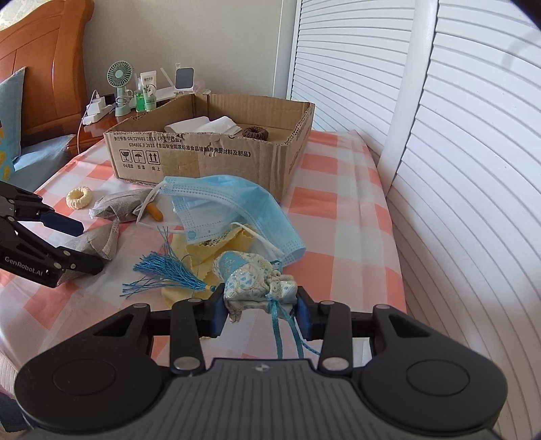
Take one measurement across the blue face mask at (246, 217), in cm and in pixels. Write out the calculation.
Actual size ≈ 10.8 cm
Edge pixels: (172, 200), (294, 229)
Apparent size = √((294 − 172)² + (229 − 200)²) = 125 px
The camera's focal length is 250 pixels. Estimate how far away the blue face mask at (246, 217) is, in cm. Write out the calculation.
Distance from the camera = focal length × actual size / apparent size = 250 × 10.8 / 125 = 21.6 cm
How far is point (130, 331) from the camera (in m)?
0.072
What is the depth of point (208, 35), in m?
0.776
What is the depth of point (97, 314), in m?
0.173
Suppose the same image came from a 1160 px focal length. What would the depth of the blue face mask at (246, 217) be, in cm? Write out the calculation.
Distance from the camera = focal length × actual size / apparent size = 1160 × 10.8 / 125 = 100.2 cm
